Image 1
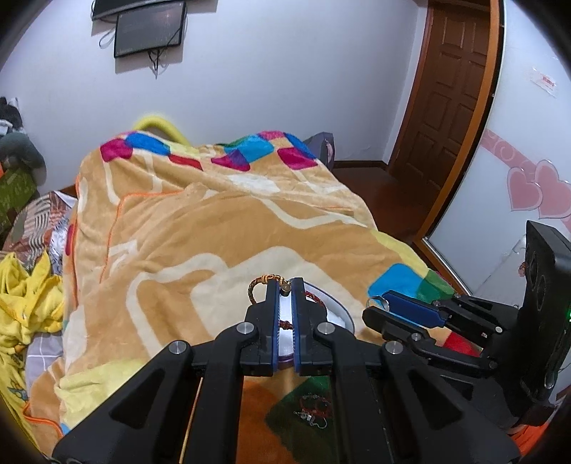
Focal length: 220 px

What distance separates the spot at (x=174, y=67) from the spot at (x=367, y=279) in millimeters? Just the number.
1369
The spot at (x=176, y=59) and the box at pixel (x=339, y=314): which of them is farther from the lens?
spot at (x=176, y=59)
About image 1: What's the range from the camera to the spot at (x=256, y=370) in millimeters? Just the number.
66
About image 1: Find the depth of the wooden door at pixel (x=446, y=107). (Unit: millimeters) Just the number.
1216
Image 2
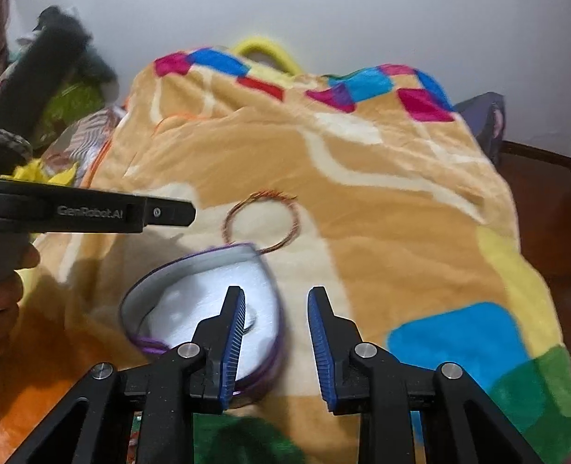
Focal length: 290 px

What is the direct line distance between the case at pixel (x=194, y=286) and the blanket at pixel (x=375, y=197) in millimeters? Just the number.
166
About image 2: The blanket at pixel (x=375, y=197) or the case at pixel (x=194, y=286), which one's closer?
case
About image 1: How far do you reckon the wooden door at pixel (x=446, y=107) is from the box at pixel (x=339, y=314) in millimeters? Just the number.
1939
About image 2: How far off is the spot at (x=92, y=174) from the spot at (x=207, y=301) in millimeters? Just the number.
485
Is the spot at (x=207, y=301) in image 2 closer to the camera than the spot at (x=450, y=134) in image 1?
yes
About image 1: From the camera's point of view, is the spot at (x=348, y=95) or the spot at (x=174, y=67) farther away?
spot at (x=348, y=95)
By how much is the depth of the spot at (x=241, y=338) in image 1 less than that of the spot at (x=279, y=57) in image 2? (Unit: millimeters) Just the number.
1095
